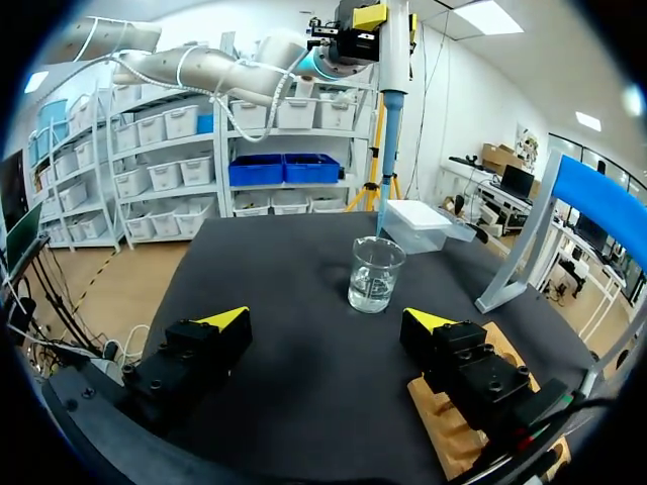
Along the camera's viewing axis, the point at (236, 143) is 179.3cm out.
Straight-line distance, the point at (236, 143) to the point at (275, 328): 203.1cm.
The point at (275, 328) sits 23.4cm from the camera.
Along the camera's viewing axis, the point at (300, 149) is 199.4cm out.
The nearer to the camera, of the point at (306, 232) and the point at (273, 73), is the point at (273, 73).
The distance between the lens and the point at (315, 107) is 139.6cm.
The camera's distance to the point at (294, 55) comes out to 28.5cm.
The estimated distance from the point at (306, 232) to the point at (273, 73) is 33.1cm.
